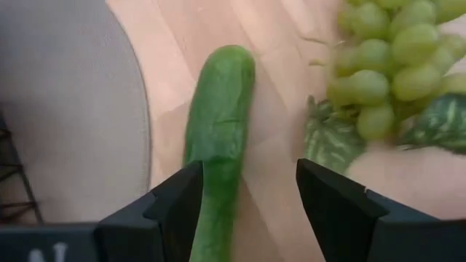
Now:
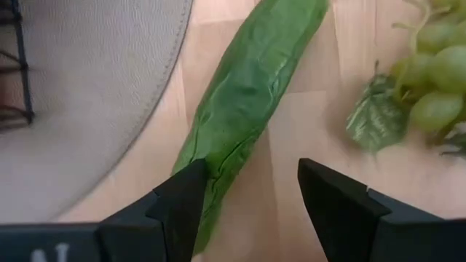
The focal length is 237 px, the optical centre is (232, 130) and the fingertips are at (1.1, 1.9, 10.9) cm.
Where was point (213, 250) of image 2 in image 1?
out of view
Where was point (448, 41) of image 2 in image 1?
[357, 63]
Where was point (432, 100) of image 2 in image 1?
[369, 113]
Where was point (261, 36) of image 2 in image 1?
[207, 114]
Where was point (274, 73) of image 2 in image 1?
[228, 139]
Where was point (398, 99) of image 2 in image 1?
[344, 117]
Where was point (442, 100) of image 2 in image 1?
[376, 111]
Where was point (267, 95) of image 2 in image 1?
[229, 159]
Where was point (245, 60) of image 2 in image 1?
[202, 137]
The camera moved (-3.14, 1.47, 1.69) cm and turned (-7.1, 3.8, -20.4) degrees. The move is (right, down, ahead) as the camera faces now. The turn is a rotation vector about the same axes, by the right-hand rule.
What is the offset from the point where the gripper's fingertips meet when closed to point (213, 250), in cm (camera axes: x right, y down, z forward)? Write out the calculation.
Match in image 1: out of view, so can't triangulate
Depth ≈ 13.6 cm
Right of the camera = (x − centre x) × depth / focal length = (213 − 232) × 13.6 / 237 = -1.1 cm
Down from the camera = (y − centre y) × depth / focal length = (250 − 130) × 13.6 / 237 = 6.9 cm
From the fingertips = (right, down, depth) − fingertips = (-1.1, 6.9, 13.6) − (1.1, 1.9, 10.9) = (-2.2, 5.0, 2.7) cm
Between the fingers? no
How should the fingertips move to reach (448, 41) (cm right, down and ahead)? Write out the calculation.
Match in image 1: (357, 63)
Lens distortion: small
Without the rotation = (357, 63) rotated by (7.1, -3.8, 20.4) degrees = (362, 79)
Shift in x = 362 − 448 = -86 px
Pixels from centre = 362 − 232 = 130 px
Depth = (focal length × move right − pixels from centre × move ahead) / shift = (237 × (-3.14) − 130 × 1.69) / (-86) = (-744.18 − 219.7) / (-86) = -963.88 / (-86) = 11.2 cm
Right of the camera = (x − centre x) × depth / focal length = (448 − 232) × 11.2 / 237 = 10.2 cm
Down from the camera = (y − centre y) × depth / focal length = (41 − 130) × 11.2 / 237 = -4.2 cm
From the fingertips = (right, down, depth) − fingertips = (10.2, -4.2, 11.2) − (1.1, 1.9, 10.9) = (9.1, -6.1, 0.3) cm
Between the fingers? no
